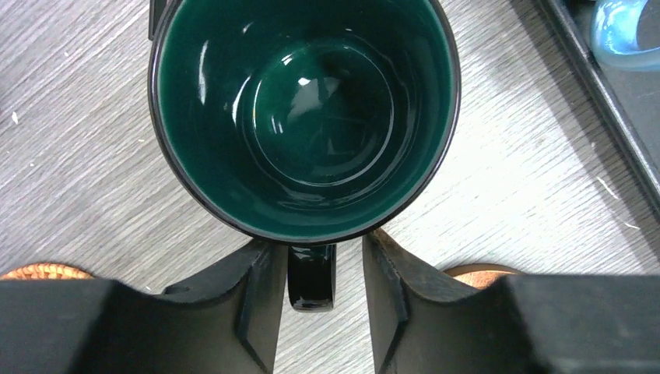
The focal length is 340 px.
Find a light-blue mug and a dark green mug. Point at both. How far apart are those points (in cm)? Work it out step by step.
Light-blue mug: at (617, 52), depth ≈ 14.1 cm
Dark green mug: at (306, 89), depth ≈ 14.2 cm
Difference across the image ≈ 13.2 cm
Depth difference = 14.2 - 14.1 = 0.1 cm
Straight-line distance = √(difference across the image² + depth difference²) = √(13.2² + 0.1²) = 13.2 cm
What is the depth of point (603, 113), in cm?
15.9
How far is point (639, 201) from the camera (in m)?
0.18
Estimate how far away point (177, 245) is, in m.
0.20
